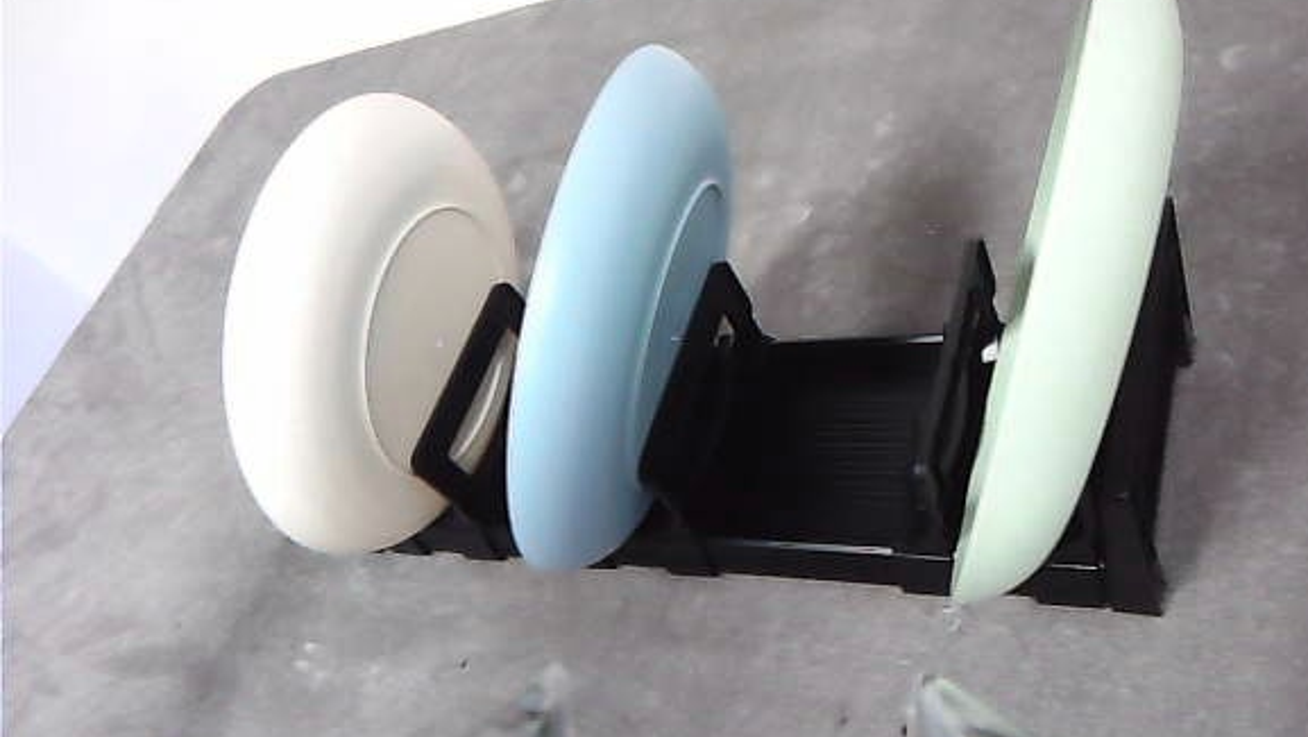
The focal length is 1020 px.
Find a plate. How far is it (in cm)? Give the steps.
Position in the image: (375, 248)
Edges: (291, 536), (425, 108)
Span in the image = sqrt((425 - 291)^2 + (536 - 108)^2) = 448 px
True span ≈ 18.1 cm
Depth = focal length * true span / span in the image = 1020 * 18.1 / 448 = 41.2 cm
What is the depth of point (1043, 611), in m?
0.367
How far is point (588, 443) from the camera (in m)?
0.326
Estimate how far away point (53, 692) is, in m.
0.598
